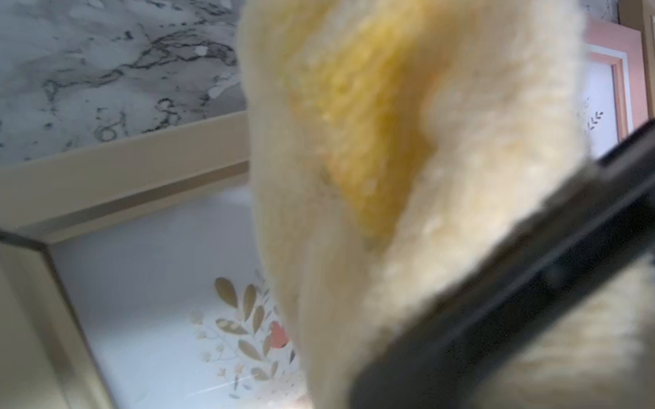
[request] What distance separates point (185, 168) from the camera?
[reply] Around 0.169 m
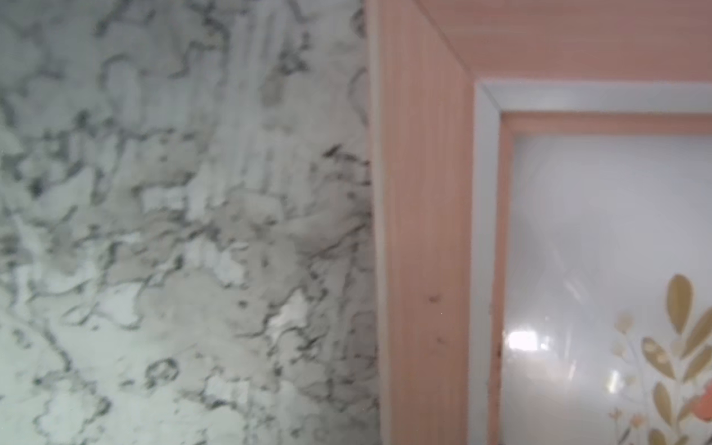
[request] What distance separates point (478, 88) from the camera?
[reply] Around 0.061 m
